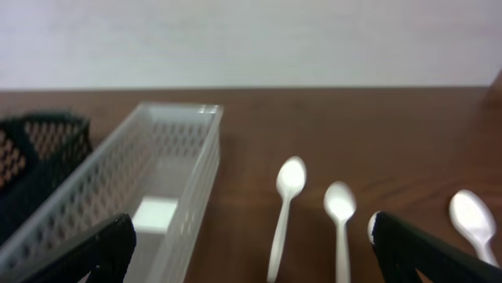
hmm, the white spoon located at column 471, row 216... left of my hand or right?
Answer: Right
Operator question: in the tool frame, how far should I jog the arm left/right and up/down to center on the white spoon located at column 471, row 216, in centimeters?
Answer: Right by 26.6 cm; down by 13.7 cm
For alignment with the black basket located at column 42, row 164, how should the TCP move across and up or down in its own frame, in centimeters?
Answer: Left by 21.9 cm; down by 6.3 cm
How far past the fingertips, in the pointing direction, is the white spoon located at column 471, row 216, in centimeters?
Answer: 16.7 cm
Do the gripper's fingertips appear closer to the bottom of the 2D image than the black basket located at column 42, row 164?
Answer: Yes
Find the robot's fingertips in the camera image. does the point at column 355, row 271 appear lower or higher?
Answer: Lower
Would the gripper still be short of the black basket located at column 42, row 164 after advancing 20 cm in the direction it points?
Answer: No
